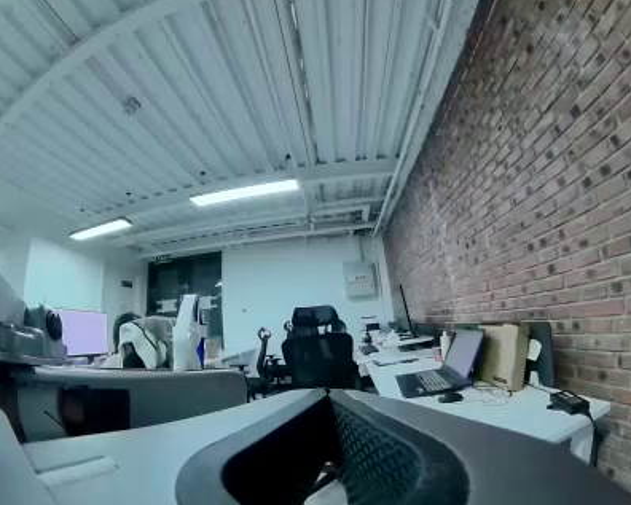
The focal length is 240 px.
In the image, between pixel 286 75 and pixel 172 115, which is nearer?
pixel 286 75

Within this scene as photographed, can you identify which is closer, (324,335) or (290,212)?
(324,335)

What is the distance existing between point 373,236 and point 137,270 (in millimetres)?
3996

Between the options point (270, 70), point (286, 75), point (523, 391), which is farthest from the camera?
point (286, 75)

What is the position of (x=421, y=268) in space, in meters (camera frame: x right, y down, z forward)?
(0.999, 0.148, 2.140)

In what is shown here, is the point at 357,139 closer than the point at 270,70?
No

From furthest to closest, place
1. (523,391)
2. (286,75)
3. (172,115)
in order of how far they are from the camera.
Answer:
(172,115)
(286,75)
(523,391)

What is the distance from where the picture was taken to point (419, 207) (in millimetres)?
2046

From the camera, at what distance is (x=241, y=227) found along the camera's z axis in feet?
11.585

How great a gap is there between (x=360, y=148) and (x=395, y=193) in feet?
2.261

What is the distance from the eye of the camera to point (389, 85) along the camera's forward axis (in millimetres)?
1649

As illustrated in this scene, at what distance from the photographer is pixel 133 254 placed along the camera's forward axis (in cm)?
361.5

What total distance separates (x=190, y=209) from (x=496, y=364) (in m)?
3.425

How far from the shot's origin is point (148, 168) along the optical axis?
218.8 centimetres

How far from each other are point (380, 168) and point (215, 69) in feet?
5.930

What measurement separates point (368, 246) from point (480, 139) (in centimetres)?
265.2

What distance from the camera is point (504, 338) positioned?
73.5 centimetres

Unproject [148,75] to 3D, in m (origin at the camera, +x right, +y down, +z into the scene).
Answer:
(-1.179, -1.238, 1.299)

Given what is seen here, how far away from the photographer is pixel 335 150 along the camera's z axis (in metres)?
2.378

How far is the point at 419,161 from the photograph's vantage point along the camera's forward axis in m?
1.929

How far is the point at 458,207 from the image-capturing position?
4.571ft

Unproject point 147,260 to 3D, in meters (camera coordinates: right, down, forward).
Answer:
(-3.007, 0.124, 3.865)

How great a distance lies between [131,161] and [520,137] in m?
3.021
